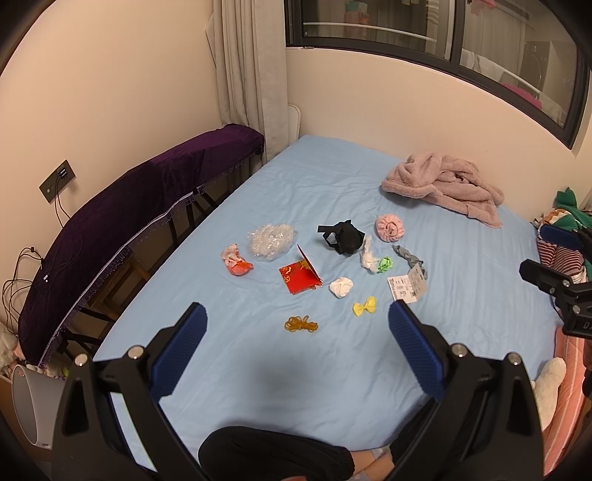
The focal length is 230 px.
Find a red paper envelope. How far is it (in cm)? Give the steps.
Position in the image: (299, 276)
Endpoints: (284, 281), (311, 264)
Span in the image = √((311 - 284)² + (281 - 264)²) = 32 px
True span ≈ 8.7 cm
Depth = focal length × true span / span in the image = 230 × 8.7 / 32 = 62.5 cm
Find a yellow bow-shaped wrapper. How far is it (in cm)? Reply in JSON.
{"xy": [370, 303], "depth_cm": 54.1}
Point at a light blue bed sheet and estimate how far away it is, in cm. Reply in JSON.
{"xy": [342, 383], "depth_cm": 42.8}
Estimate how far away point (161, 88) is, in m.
0.742
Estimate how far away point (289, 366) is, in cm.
45.8
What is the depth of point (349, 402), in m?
0.398
